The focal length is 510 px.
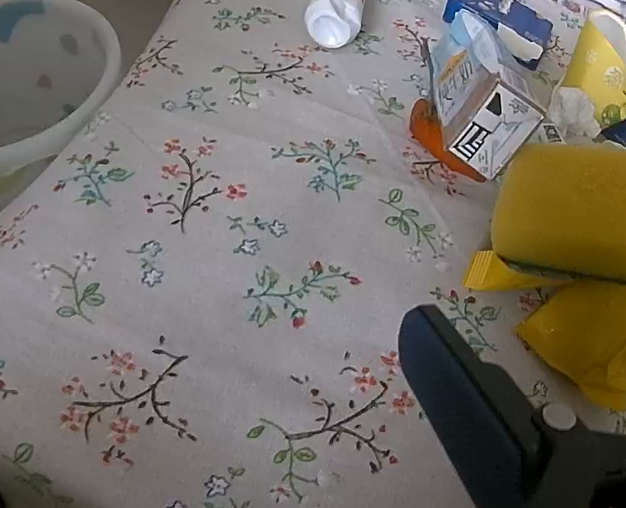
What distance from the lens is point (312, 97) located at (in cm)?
30.4

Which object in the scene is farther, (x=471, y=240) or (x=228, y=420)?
(x=471, y=240)

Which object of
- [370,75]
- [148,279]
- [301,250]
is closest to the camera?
[148,279]

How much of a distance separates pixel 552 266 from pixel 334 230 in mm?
111

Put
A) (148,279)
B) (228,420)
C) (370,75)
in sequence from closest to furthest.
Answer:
(228,420), (148,279), (370,75)

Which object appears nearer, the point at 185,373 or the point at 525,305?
the point at 185,373

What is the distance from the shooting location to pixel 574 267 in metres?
0.215

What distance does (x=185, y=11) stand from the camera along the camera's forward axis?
0.336 meters

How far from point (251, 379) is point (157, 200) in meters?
0.102

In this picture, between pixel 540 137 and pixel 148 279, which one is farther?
pixel 540 137

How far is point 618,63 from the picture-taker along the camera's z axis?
0.293 metres

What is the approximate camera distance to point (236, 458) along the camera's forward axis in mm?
188

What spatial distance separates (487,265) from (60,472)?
20.9 centimetres

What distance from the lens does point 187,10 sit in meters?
0.336

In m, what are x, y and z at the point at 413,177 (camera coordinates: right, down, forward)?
(0.058, -0.041, 0.285)

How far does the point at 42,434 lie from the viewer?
17.2cm

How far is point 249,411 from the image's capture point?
0.652 feet

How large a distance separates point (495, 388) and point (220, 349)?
0.470ft

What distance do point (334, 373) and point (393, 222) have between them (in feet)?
0.293

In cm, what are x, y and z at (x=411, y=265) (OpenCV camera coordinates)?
(4.9, 0.7, 25.2)

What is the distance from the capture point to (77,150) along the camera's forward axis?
25.0 centimetres

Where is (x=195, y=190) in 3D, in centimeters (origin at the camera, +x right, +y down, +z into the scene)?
(-5.9, -3.2, 25.1)

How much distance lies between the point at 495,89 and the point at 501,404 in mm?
184
